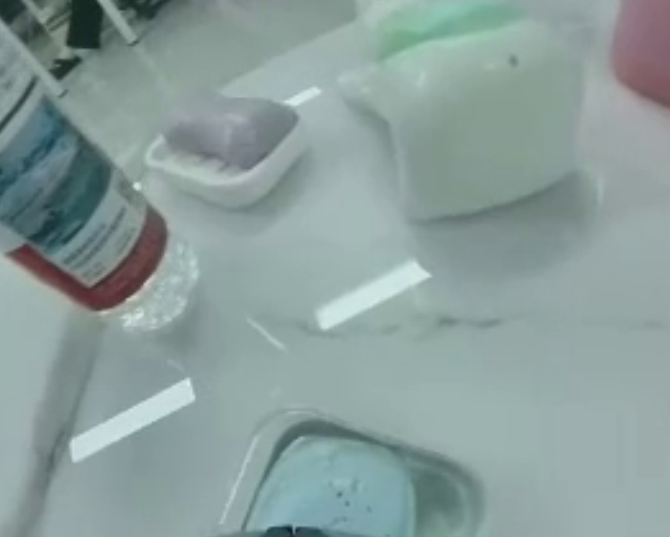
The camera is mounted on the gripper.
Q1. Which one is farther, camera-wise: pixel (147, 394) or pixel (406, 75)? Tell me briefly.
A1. Out of pixel (147, 394) and pixel (406, 75), the one further from the camera is pixel (147, 394).

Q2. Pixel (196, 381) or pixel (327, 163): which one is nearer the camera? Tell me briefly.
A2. Pixel (196, 381) and pixel (327, 163) differ in depth, and the closer of them is pixel (196, 381).

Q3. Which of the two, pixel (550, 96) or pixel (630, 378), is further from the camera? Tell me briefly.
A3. Of pixel (550, 96) and pixel (630, 378), the one with the larger depth is pixel (550, 96).

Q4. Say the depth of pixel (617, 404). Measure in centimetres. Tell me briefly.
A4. In camera coordinates, pixel (617, 404) has a depth of 13.1 cm.

